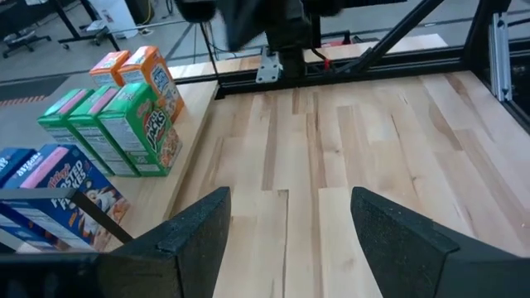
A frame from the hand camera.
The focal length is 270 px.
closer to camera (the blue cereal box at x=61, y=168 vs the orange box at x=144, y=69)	The blue cereal box.
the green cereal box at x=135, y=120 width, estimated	0.080 m.
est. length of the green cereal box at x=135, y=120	0.127 m.
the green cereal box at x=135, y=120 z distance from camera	0.344 m.
